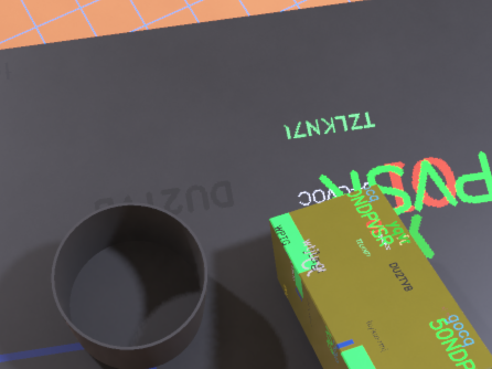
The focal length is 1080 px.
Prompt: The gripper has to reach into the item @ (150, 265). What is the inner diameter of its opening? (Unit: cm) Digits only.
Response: 6.3

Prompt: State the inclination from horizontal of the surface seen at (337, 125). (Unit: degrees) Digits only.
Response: 0

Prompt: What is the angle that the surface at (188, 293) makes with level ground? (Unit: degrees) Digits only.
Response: 0

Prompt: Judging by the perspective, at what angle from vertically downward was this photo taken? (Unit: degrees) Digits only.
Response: 25

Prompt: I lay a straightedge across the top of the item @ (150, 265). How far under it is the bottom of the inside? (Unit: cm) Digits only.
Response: 3.7

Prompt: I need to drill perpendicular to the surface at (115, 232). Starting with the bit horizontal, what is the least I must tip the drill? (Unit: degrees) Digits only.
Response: 3

